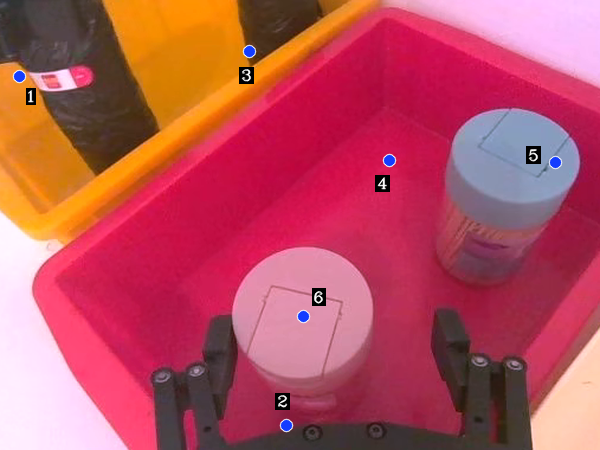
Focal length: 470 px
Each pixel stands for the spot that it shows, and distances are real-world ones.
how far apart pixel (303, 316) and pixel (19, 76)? 28.7 centimetres
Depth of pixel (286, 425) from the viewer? 22.4 centimetres
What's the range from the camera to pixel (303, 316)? 16.2 centimetres
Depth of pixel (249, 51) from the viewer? 29.5 centimetres
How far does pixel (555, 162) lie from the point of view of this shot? 17.6 centimetres
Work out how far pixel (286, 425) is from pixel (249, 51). 22.0 centimetres
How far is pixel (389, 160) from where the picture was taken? 29.1 centimetres
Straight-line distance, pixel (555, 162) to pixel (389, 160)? 12.4 centimetres
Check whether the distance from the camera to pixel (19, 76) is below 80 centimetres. yes
